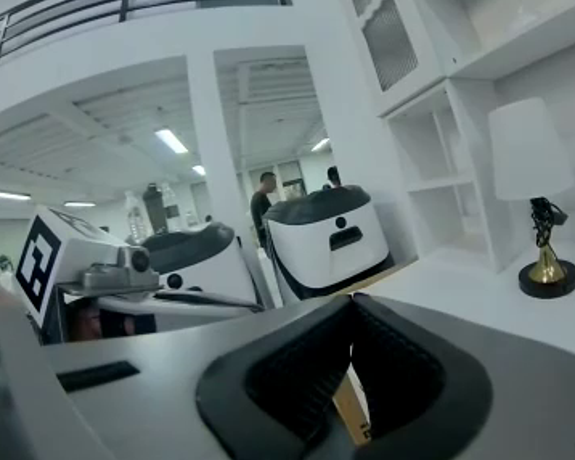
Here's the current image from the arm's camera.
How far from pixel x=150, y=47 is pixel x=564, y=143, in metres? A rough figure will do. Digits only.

2.49

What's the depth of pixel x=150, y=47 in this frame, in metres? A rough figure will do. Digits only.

1.53

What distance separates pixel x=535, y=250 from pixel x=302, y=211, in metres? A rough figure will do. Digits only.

0.89

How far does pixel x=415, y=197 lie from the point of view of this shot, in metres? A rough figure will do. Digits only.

0.71

